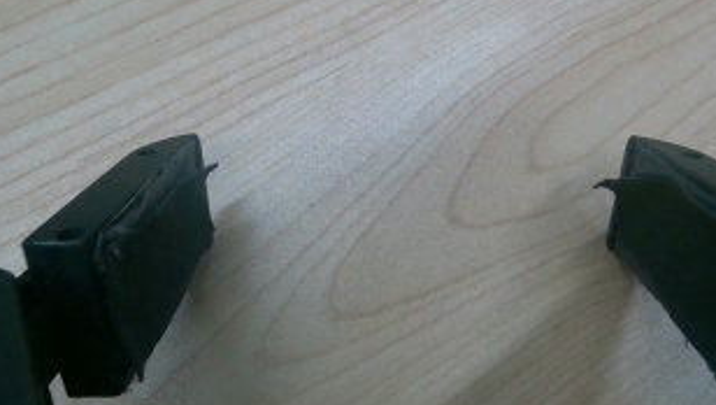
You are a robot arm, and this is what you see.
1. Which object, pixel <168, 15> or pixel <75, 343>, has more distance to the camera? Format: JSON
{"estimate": "pixel <168, 15>"}
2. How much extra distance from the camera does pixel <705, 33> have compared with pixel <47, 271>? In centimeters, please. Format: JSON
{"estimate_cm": 5.9}
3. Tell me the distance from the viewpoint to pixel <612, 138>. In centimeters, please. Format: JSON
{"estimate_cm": 11.5}
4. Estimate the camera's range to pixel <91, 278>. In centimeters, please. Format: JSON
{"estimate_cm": 6.4}
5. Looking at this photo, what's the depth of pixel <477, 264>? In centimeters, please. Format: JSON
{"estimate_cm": 10.6}
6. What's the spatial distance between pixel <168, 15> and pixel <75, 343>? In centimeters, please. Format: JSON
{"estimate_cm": 9.1}
